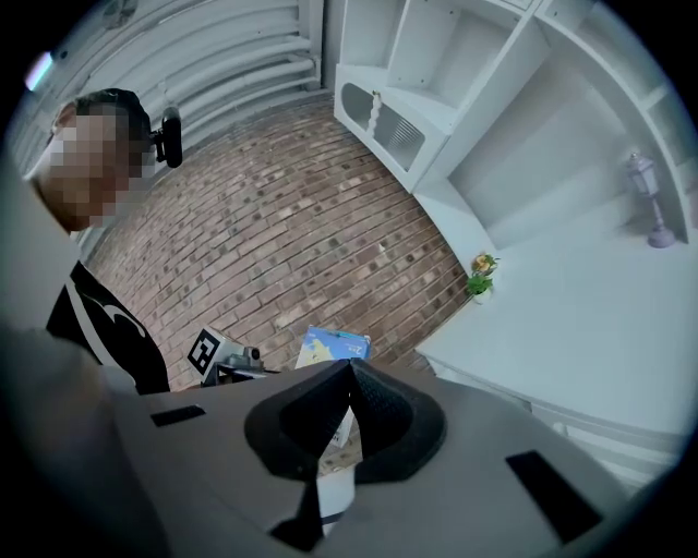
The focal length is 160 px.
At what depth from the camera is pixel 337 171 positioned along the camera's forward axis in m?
0.763

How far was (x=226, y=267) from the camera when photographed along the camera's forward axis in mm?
619

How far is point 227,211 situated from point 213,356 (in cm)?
77.9

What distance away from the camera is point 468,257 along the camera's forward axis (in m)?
0.592

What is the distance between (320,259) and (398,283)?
1.134ft

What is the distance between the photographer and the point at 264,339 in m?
0.589

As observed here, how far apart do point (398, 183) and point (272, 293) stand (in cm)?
82.1

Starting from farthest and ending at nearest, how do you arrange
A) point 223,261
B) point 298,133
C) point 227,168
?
point 298,133 → point 227,168 → point 223,261

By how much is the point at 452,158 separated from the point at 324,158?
62.8 centimetres

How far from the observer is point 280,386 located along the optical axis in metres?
0.063

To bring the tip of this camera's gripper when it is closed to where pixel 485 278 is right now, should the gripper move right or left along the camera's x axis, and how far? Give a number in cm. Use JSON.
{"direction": "right", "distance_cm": 46.8}

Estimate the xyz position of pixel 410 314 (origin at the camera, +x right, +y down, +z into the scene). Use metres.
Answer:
(0.254, 0.150, 0.672)

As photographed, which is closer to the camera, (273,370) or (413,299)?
(273,370)

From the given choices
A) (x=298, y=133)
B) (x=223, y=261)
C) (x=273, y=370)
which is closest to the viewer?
(x=273, y=370)

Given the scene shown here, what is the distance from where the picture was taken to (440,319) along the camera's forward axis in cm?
68.3

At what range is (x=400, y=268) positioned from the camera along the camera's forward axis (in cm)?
70.4

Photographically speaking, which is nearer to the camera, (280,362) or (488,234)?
(280,362)

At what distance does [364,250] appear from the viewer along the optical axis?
2.298 ft

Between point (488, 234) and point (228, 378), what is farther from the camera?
point (488, 234)

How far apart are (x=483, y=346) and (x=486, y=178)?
27.43 inches

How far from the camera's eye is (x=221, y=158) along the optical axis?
2.347ft

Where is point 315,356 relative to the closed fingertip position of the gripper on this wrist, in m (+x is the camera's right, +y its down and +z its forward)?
(-0.038, 0.047, 0.093)

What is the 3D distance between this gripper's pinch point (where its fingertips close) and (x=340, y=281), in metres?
0.561

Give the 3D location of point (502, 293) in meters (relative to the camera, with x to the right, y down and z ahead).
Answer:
(0.504, 0.048, 0.436)

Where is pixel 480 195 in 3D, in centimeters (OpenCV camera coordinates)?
(60.6, -39.2, 60.9)

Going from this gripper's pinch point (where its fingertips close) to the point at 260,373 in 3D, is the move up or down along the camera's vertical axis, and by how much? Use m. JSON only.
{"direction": "down", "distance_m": 0.070}

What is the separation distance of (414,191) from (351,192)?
0.298m
